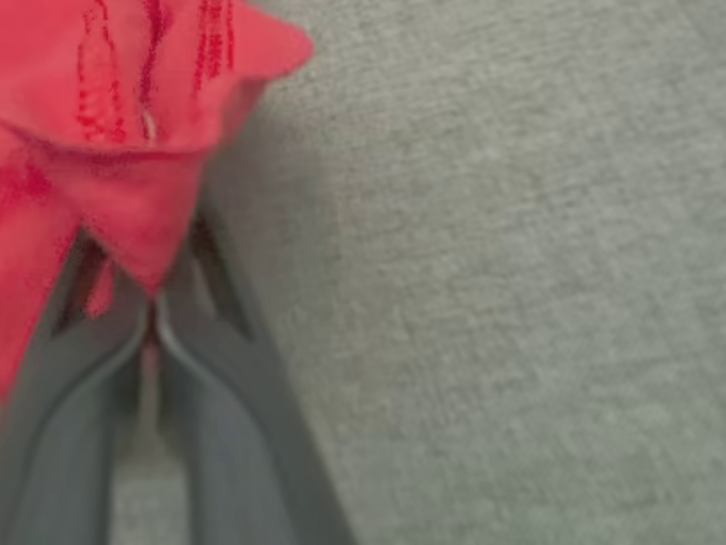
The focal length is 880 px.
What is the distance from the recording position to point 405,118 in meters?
0.166

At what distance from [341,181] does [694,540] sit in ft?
0.253

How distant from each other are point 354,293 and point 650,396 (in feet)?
0.151

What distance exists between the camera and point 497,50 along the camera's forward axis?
0.562 ft

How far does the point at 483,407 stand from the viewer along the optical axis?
0.455 feet

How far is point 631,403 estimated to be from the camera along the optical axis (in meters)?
0.137

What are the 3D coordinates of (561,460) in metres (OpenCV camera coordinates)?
(0.027, 0.027, 0.135)

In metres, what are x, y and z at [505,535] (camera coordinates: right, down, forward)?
(0.019, 0.037, 0.131)

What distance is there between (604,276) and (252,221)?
0.059m

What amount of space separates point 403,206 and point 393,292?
1.7 cm

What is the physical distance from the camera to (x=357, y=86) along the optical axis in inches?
6.75

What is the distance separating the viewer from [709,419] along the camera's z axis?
13.5 cm

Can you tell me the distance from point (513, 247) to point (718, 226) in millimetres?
30

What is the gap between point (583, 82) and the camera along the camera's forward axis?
165 mm

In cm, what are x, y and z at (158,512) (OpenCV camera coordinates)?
(-3.1, 3.7, 13.3)

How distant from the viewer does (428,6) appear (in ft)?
0.591

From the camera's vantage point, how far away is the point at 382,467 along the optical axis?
0.136m
